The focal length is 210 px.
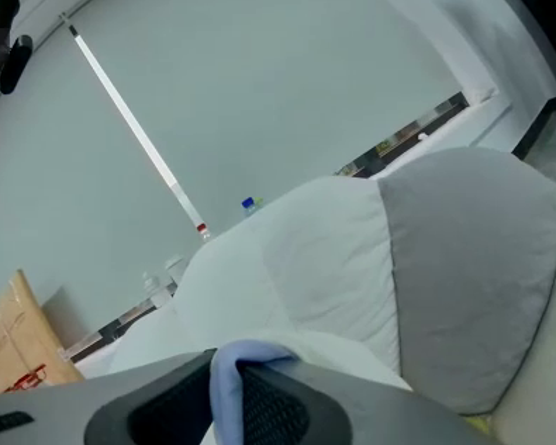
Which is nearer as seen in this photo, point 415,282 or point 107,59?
point 415,282

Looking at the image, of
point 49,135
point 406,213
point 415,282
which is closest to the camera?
point 415,282

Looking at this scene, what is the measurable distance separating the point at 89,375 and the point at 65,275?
1.969ft

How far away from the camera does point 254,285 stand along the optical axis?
37.0 centimetres

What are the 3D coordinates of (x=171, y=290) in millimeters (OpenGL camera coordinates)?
(-499, -325, -885)

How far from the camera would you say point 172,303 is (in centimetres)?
41.8

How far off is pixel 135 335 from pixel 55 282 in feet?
3.475

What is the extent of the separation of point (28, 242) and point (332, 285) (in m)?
1.649

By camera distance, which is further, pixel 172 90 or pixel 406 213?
pixel 172 90

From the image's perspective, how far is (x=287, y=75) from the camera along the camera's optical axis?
3.201ft

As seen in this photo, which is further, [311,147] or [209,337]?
[311,147]

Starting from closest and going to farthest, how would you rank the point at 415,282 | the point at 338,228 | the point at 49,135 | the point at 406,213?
the point at 415,282 → the point at 406,213 → the point at 338,228 → the point at 49,135

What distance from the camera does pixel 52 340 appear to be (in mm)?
556

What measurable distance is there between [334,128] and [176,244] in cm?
91.7

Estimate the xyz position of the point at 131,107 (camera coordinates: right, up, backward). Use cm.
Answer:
(-70.5, 61.9, -86.0)

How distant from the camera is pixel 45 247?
0.765 m

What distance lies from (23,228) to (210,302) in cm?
149.3

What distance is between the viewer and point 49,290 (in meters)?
0.763

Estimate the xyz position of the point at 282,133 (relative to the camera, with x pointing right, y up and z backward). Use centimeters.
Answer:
(3.0, 40.9, -96.6)

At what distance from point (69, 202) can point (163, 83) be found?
0.818m

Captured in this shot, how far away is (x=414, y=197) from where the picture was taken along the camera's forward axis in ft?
0.928

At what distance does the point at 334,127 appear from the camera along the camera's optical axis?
100.3 cm

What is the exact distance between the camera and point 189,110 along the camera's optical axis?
2.968 feet
